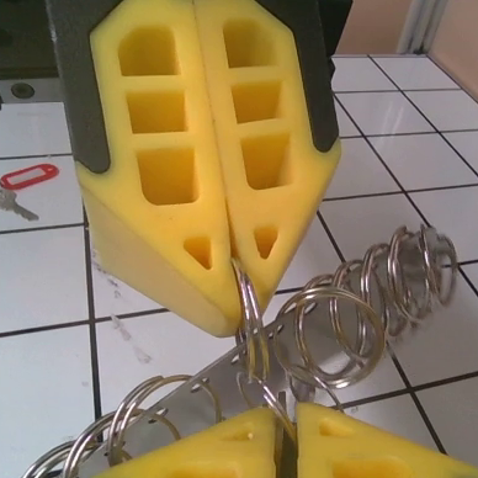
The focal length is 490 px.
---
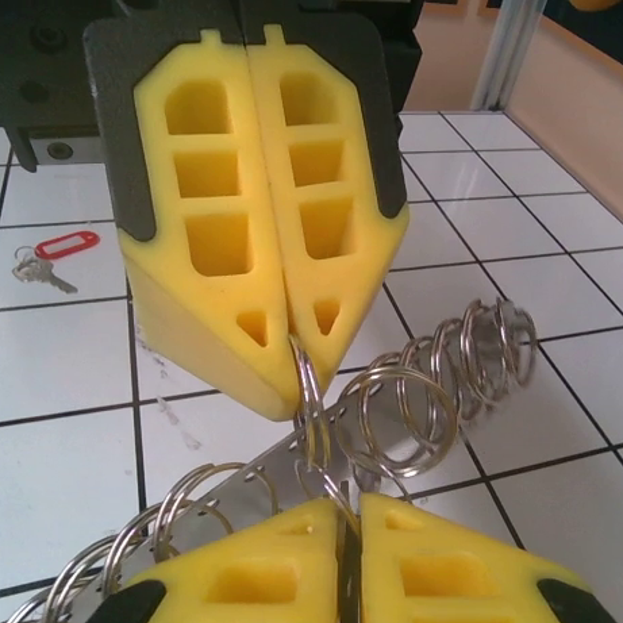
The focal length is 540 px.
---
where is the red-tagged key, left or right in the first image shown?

left

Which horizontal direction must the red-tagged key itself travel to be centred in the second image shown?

right

